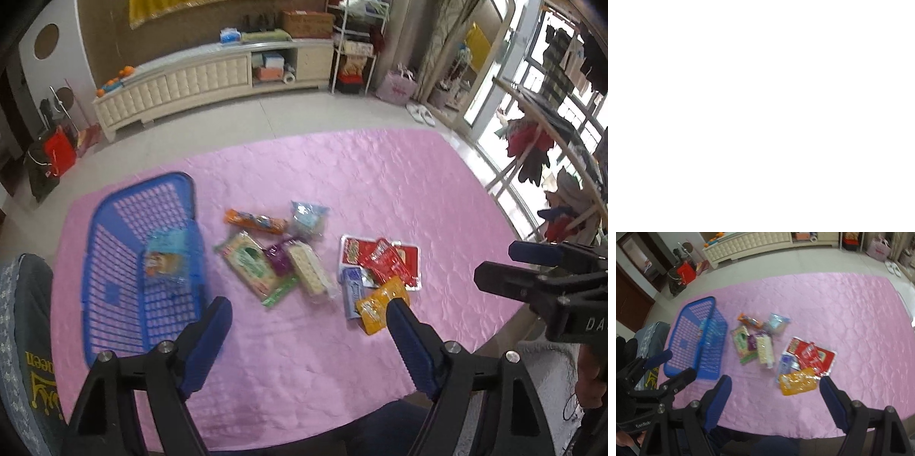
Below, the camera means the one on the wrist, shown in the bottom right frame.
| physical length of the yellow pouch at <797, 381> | 9.3cm |
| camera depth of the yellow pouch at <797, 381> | 31.5cm |
